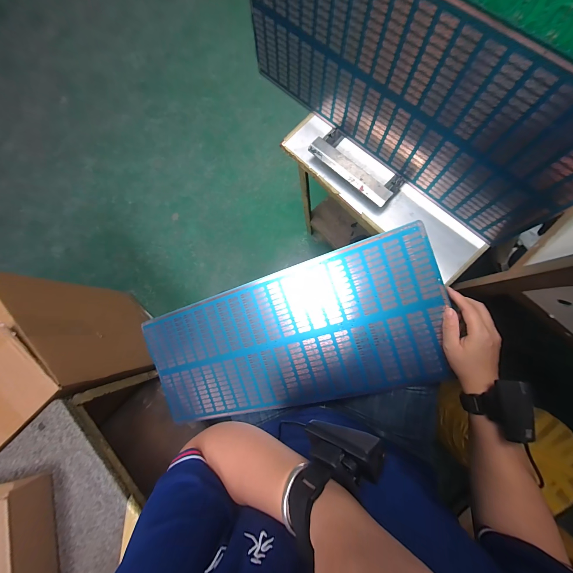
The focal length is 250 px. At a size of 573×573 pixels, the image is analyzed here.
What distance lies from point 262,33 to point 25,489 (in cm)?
98.0

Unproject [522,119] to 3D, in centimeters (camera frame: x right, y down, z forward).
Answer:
(28.4, -20.2, 30.0)

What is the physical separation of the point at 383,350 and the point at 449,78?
1.295ft

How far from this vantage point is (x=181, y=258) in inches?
42.15

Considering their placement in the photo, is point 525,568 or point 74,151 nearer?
point 525,568

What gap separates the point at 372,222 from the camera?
51.6 cm

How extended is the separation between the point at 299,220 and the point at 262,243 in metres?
0.19

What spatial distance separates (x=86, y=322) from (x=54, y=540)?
49.0 cm

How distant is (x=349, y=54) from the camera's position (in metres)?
0.39

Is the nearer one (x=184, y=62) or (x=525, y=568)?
(x=525, y=568)

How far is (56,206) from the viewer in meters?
1.22

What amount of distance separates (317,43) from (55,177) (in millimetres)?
1440

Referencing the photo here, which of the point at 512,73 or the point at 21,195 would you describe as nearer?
the point at 512,73

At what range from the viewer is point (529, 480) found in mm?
305

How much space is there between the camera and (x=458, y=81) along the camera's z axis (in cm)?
31.9

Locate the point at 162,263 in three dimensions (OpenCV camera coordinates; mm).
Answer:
(-548, -102, 1100)

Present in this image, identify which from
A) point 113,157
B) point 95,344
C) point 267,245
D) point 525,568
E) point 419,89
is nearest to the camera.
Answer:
point 525,568

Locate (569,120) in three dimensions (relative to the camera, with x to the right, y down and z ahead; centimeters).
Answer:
(31.0, -18.2, 27.3)

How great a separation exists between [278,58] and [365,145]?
0.815 ft

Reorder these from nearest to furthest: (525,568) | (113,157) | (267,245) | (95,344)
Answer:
(525,568) < (95,344) < (267,245) < (113,157)

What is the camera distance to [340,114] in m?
0.49

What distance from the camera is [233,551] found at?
205mm

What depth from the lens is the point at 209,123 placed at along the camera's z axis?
113.3 cm
